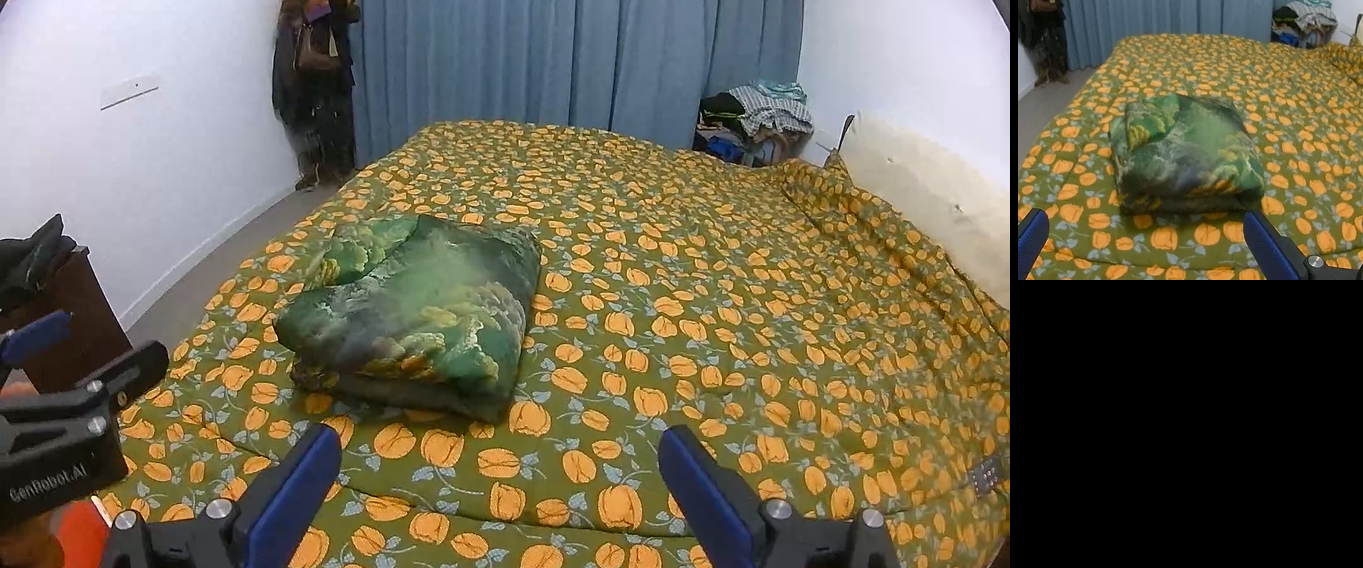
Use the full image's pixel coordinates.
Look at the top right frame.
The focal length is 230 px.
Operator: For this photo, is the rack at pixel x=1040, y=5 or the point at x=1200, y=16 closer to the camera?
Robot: rack at pixel x=1040, y=5
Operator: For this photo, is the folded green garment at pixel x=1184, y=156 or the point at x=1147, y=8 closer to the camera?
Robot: folded green garment at pixel x=1184, y=156
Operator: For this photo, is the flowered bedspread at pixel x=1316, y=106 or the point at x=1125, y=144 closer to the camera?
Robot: point at x=1125, y=144
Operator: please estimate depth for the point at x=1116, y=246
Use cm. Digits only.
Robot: 33.7
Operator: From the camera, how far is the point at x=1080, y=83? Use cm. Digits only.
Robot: 211.2
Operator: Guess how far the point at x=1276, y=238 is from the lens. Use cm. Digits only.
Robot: 8.8
